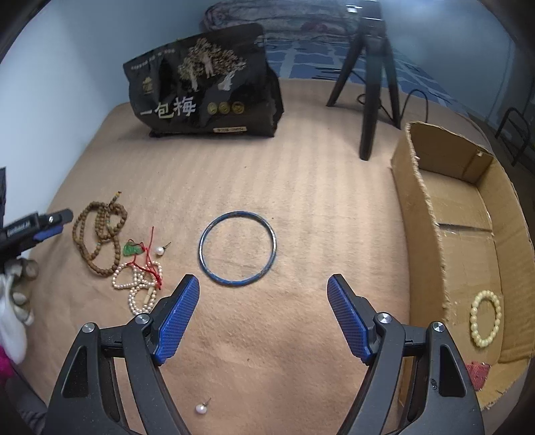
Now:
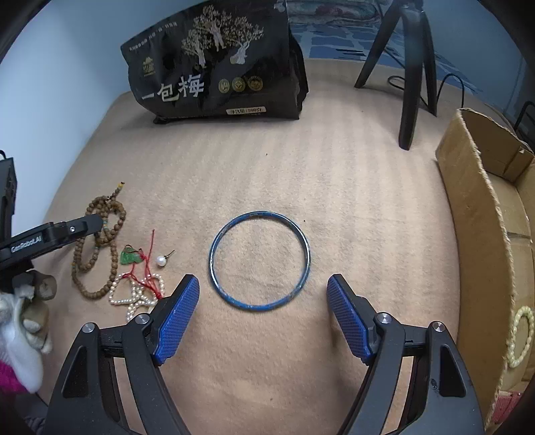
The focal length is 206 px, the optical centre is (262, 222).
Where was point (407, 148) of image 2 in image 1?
[366, 158]
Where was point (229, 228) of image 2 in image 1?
[214, 224]
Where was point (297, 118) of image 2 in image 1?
[272, 136]
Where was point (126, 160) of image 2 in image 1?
[125, 168]
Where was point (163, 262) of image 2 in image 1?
[161, 251]
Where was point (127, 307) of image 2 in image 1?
[129, 290]
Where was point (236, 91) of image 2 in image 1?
[222, 113]
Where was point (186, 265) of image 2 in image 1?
[180, 253]
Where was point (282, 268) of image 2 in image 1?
[255, 253]
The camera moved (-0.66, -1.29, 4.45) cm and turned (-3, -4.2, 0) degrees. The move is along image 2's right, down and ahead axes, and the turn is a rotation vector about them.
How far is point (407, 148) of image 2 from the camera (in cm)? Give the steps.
Match in image 1: (366, 158)
Lens distortion: too large to triangulate
Depth by eye: about 16.1 cm
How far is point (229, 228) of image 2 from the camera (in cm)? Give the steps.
Match in image 1: (214, 224)
Lens distortion: small
With the camera's turn undone = (214, 224) rotated by (3, 4.2, 0) degrees = (230, 213)
Parallax in y = 213 - 228 = -15 px
Pixels from centre = 213 - 222 = -9 px
Depth = (focal length * move down - pixels from centre * move ahead) / parallax = (206 * (-1.29) - (-9) * 4.45) / (-15) = (-265.74 - (-40.05)) / (-15) = -225.69 / (-15) = 15.0 cm
